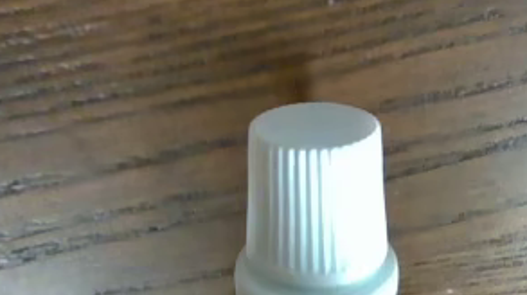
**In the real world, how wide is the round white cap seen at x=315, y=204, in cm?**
It's about 1.6 cm across.

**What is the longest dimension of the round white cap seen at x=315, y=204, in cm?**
2.3 cm or so.

